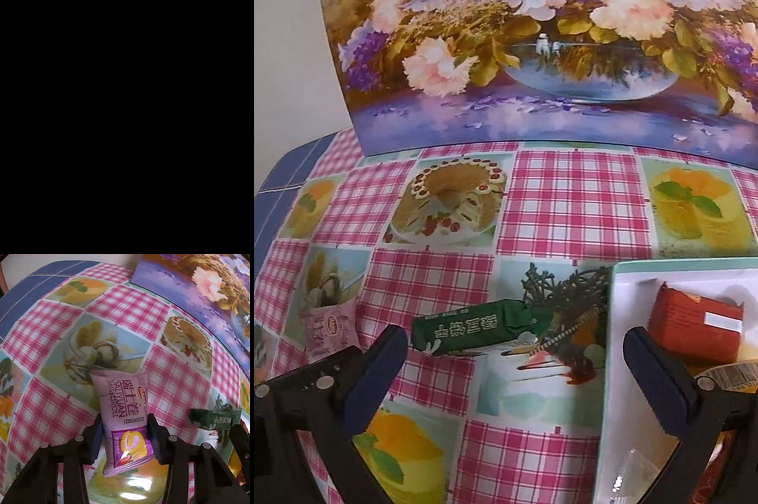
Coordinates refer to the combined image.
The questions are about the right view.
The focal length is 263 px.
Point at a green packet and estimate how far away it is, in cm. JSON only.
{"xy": [470, 330], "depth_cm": 13.9}
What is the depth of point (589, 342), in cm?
16.2
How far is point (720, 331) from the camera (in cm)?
11.9
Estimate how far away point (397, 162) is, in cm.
29.7
